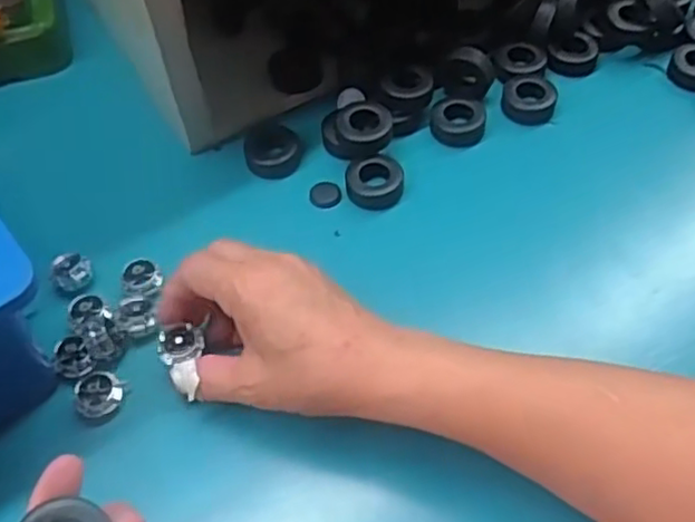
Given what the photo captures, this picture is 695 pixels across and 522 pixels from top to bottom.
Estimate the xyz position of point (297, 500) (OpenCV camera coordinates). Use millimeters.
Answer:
(-25, 121, 373)

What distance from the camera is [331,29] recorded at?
59.2 centimetres

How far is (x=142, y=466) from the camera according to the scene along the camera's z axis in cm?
38.9

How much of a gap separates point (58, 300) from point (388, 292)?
0.207 metres

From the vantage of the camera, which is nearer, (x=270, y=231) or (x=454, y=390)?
(x=454, y=390)

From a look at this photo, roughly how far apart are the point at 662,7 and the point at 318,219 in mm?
326

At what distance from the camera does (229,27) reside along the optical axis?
601 millimetres

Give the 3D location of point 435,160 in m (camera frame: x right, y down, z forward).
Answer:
(0.064, -0.074, 0.540)

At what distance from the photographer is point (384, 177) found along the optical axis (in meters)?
0.500

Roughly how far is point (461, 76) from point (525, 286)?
18.6 cm

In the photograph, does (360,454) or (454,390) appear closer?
(454,390)

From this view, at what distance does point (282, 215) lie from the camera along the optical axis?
503mm

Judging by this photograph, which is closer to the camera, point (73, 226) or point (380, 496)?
point (380, 496)

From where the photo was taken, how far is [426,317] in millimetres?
476

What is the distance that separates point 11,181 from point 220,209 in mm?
144

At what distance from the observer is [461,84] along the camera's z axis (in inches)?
22.38

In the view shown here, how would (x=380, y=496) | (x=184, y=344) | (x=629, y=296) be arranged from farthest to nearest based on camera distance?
1. (x=629, y=296)
2. (x=184, y=344)
3. (x=380, y=496)

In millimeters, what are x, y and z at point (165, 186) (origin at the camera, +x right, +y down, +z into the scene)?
(-130, -53, 527)

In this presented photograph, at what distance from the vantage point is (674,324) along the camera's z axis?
448mm

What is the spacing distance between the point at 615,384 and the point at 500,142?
27.0cm

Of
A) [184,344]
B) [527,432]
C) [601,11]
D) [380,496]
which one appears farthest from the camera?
[601,11]

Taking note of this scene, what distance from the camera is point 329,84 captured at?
1.836 ft

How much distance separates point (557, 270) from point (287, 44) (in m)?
0.279
